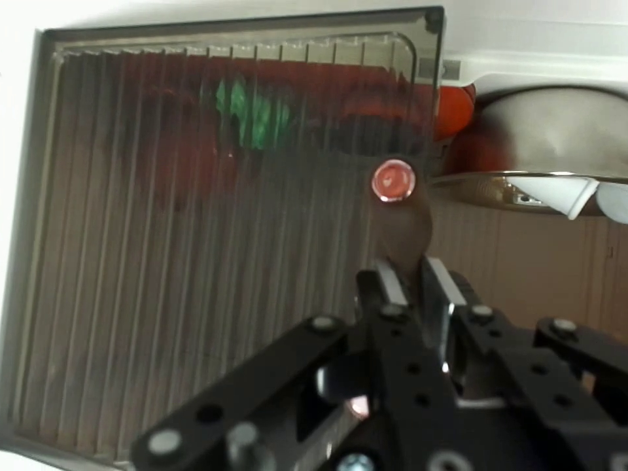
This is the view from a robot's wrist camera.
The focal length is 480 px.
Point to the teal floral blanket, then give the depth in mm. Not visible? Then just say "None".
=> None
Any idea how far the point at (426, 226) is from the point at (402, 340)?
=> 66 mm
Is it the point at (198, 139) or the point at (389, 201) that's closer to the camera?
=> the point at (389, 201)
